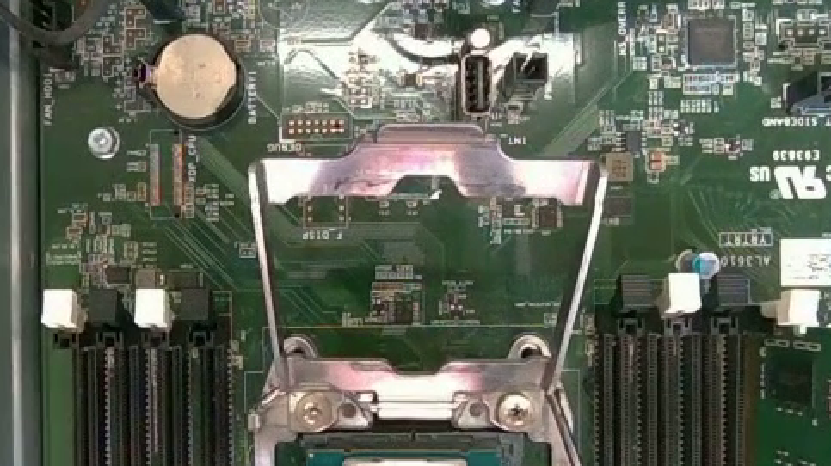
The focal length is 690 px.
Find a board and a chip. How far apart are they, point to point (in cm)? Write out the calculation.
Board: pixel (424, 277), depth ≈ 16.3 cm
Chip: pixel (709, 36), depth ≈ 16.1 cm
Gap across the image ≈ 8.9 cm
Depth gap = 16.3 - 16.1 = 0.2 cm
Total distance = √(gap across the image² + depth gap²) = √(8.9² + 0.2²) = 8.9 cm
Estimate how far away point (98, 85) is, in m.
0.165
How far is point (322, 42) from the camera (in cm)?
16.4
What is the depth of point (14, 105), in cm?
15.9
